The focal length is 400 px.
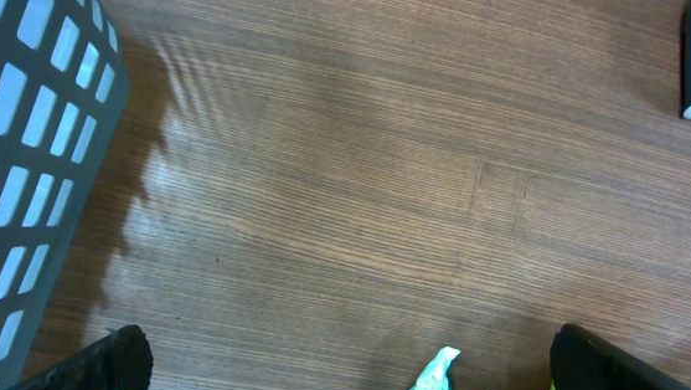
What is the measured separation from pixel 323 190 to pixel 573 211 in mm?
190

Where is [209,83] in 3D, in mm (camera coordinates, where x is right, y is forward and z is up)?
(-95, 285, 78)

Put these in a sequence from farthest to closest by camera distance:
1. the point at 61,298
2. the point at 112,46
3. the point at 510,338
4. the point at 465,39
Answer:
the point at 465,39 → the point at 510,338 → the point at 61,298 → the point at 112,46

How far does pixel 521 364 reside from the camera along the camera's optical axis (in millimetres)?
283

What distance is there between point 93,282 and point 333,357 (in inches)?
6.49

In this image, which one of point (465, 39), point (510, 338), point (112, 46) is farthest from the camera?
point (465, 39)

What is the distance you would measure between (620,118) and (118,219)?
380 millimetres

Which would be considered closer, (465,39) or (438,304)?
(438,304)

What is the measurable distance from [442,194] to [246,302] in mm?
157

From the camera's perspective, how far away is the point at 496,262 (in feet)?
0.952

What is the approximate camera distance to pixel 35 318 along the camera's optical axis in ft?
0.786

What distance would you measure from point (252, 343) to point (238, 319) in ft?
0.060

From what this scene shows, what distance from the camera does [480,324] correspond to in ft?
0.931

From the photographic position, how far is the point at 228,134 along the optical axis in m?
0.282

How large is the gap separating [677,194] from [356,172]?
25.8 centimetres

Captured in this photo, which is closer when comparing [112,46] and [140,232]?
[112,46]

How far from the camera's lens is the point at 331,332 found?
0.273 m

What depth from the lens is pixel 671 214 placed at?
0.308 meters

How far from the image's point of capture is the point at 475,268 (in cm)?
28.8

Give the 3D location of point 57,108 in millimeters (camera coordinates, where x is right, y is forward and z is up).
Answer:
(-133, 189, 40)

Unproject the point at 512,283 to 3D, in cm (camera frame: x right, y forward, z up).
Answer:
(12.2, 28.9, -6.5)

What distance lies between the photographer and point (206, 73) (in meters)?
0.286

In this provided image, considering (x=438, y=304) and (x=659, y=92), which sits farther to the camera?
(x=659, y=92)
